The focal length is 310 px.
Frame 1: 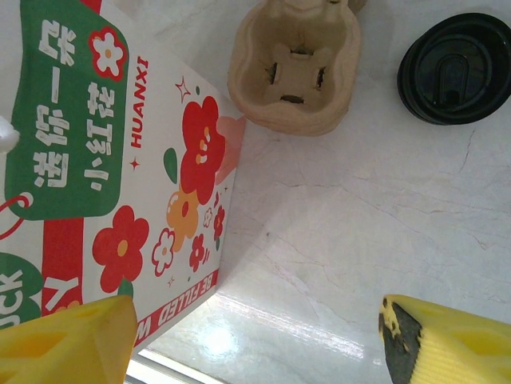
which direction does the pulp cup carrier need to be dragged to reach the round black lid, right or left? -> right
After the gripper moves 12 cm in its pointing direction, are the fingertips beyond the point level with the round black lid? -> No.
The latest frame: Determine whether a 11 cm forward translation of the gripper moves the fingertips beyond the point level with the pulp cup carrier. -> No.
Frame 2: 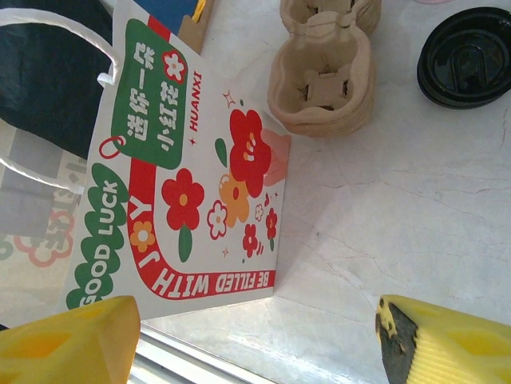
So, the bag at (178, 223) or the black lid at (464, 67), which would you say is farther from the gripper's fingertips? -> black lid
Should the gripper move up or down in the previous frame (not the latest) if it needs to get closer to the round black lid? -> up
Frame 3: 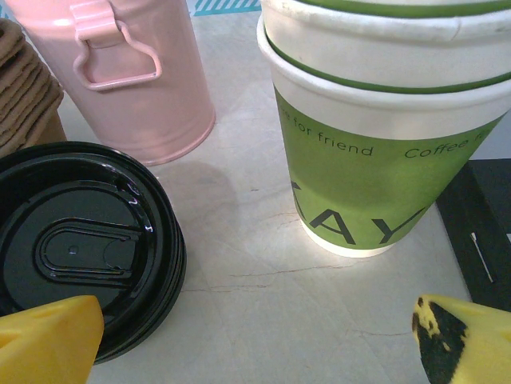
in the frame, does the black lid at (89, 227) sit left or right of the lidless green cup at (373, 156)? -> left
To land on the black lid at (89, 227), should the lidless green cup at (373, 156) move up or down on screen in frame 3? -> down
